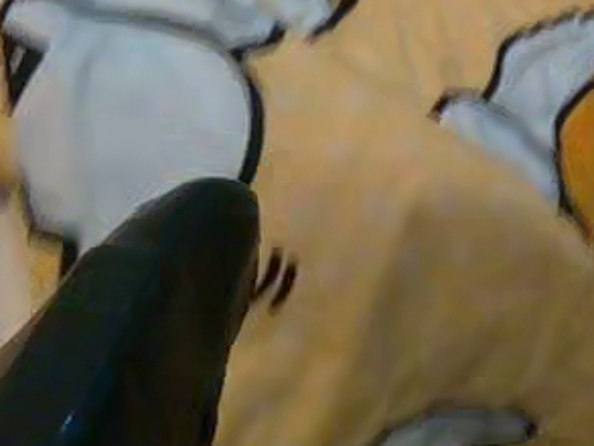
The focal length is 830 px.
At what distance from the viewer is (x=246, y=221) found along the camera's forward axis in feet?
0.344

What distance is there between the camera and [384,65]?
417 millimetres

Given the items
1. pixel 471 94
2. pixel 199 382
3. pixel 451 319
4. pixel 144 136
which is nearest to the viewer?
pixel 199 382

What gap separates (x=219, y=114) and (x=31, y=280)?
8.3 cm

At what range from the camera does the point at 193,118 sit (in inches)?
11.84

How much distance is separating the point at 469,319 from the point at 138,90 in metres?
0.171

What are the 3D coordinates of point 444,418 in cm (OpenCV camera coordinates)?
(7.2, 9.5, 40.5)

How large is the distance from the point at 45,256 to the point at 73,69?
0.063m

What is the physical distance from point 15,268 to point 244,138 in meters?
0.091

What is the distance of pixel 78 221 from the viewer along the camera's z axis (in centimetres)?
28.7

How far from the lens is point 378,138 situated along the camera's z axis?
33.0cm

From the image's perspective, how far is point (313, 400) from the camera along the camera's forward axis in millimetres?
323

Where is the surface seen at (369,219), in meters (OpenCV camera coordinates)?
(0.028, -0.001, 0.322)

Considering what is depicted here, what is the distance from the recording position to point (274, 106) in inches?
12.41

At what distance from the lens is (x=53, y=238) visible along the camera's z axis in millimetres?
287

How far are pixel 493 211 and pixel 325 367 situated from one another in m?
0.097

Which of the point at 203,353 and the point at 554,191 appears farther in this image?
the point at 554,191

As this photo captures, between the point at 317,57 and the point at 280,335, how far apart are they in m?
0.115

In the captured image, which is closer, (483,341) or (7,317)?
(7,317)

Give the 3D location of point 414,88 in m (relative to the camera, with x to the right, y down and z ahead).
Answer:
(0.059, -0.068, 0.416)

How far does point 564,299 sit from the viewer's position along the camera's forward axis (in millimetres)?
385

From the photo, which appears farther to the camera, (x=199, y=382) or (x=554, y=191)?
(x=554, y=191)

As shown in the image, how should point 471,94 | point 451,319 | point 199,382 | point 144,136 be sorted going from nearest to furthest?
1. point 199,382
2. point 144,136
3. point 451,319
4. point 471,94
